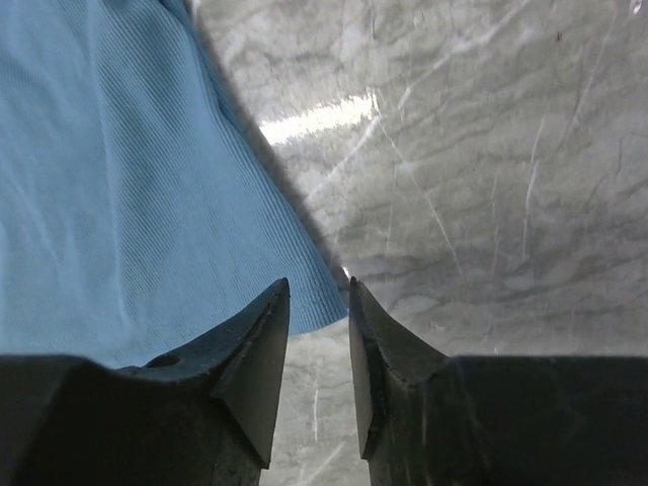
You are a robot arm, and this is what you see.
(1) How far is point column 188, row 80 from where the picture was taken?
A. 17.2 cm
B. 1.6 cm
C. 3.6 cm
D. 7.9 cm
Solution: A.
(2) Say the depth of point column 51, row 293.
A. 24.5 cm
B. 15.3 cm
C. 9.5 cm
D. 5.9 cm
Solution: A.
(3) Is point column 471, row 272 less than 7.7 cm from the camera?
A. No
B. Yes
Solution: A.
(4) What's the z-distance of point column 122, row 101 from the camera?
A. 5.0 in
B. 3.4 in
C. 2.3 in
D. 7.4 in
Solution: D.
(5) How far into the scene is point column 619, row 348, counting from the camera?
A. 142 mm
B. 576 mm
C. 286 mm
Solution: A.
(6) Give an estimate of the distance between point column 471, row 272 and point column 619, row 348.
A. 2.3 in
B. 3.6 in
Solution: A.
